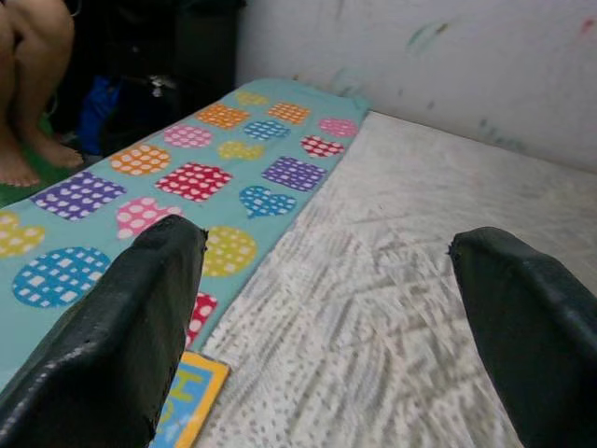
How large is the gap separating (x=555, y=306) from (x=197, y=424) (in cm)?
47.1

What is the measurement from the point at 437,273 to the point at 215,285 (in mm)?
412

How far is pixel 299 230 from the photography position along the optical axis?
769mm

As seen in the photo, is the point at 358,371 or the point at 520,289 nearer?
the point at 520,289

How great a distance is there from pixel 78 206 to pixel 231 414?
50.9 centimetres

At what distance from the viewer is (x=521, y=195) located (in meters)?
1.025

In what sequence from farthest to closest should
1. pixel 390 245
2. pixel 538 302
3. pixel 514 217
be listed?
pixel 514 217 → pixel 390 245 → pixel 538 302

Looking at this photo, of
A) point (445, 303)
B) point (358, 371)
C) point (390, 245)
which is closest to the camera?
point (358, 371)

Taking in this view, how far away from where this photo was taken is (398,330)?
60.0 cm

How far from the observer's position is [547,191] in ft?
3.487

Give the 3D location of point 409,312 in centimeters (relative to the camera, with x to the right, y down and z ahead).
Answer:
(18.5, 15.3, 63.4)

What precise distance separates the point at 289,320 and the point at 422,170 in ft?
2.149

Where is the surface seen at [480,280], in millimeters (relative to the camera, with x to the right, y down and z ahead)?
(43, 14, 90)

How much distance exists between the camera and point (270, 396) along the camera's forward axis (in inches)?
19.27

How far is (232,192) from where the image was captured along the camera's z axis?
837 millimetres

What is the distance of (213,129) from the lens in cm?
105.8

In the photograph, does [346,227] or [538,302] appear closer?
[538,302]

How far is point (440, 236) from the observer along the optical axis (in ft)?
2.685

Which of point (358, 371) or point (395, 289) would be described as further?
point (395, 289)

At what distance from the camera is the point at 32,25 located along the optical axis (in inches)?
35.62

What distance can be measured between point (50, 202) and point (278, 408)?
0.584 m

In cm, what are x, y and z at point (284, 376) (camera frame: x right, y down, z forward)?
(-1.8, 21.1, 51.4)

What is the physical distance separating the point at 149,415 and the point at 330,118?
1222 millimetres
